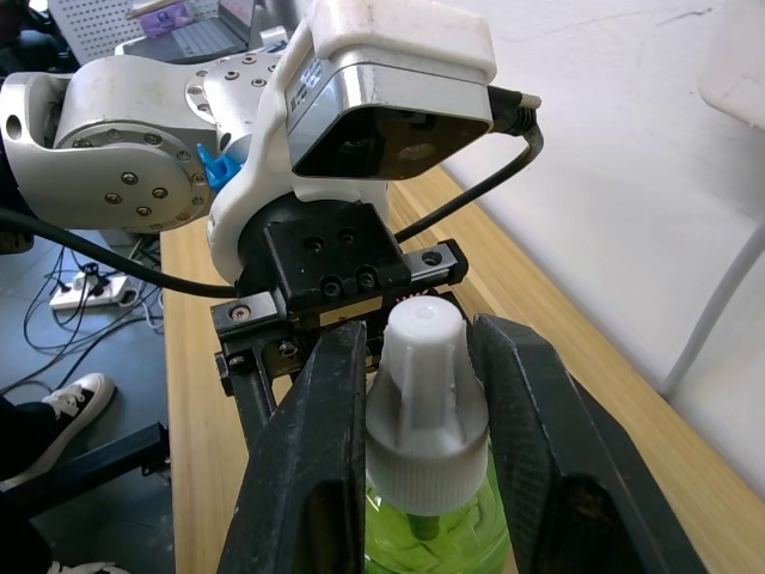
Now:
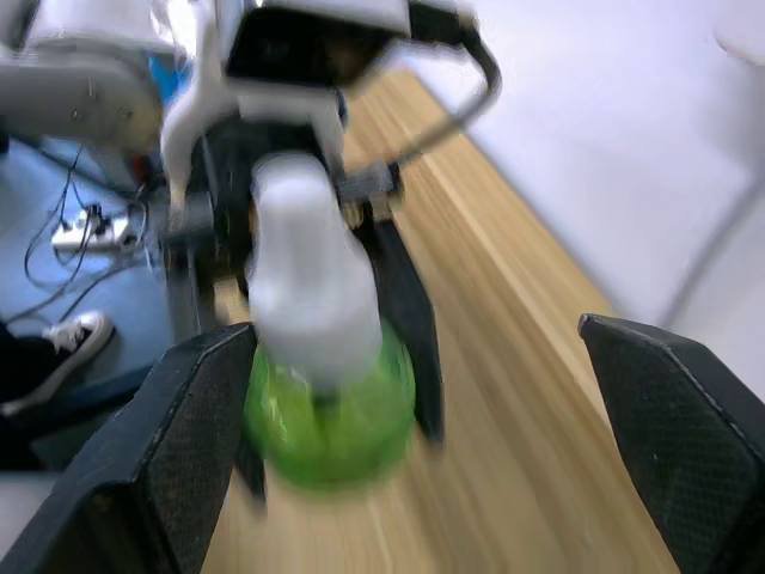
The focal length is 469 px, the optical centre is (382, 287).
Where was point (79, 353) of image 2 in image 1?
[81, 417]
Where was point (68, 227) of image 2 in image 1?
[66, 288]
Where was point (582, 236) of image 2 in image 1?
[586, 284]
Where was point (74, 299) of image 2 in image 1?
[74, 361]
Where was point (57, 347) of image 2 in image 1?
[58, 412]
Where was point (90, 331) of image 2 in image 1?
[91, 393]
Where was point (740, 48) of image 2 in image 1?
[733, 115]
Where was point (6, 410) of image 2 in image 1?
[6, 485]
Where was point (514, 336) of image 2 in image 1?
hidden
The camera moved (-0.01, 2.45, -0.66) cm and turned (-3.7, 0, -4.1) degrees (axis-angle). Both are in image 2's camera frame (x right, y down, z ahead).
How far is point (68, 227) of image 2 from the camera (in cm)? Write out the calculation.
Same point in image 1: (66, 288)
Lens distortion: small
Corrected for the turn = (66, 288) rotated by (3.7, 0, 4.1) degrees = (67, 235)
Shift in y = 235 - 227 = 8 px, too small to triangulate
Estimated depth ≈ 125.7 cm
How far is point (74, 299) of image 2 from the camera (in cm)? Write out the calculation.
Same point in image 1: (74, 361)
Lens distortion: small
Corrected for the turn = (74, 361) rotated by (3.7, 0, 4.1) degrees = (73, 308)
Shift in y = 308 - 299 = 9 px, too small to triangulate
Estimated depth ≈ 113.1 cm
